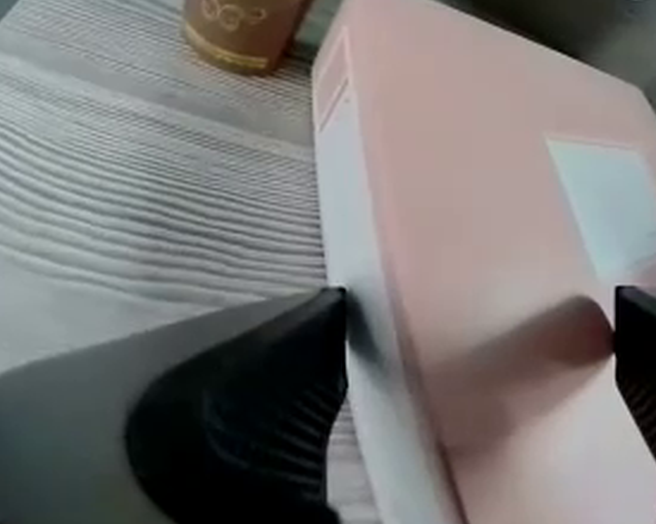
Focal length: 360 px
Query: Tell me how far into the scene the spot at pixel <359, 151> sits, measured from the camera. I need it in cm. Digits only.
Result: 8.4
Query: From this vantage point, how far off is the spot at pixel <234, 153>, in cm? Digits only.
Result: 13.5
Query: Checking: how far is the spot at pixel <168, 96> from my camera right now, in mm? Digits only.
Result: 131
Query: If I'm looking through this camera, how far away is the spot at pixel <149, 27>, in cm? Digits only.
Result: 13.4
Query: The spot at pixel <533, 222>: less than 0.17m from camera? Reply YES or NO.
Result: YES
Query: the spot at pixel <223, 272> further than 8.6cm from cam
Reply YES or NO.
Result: YES
